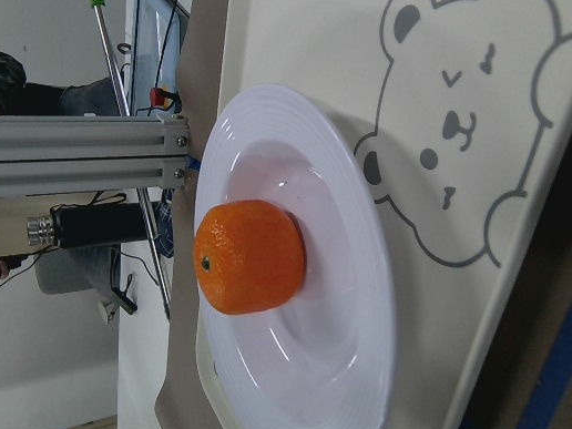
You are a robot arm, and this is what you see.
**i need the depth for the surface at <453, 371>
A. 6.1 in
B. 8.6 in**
B. 8.6 in

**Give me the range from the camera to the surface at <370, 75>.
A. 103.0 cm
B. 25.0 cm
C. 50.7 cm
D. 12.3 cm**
B. 25.0 cm

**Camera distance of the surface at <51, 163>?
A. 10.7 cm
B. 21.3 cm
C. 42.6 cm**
C. 42.6 cm

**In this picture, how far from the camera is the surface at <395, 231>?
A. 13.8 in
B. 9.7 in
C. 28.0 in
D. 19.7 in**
B. 9.7 in

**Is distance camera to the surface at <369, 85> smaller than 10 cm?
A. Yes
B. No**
B. No

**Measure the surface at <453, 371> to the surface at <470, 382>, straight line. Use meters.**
0.018 m

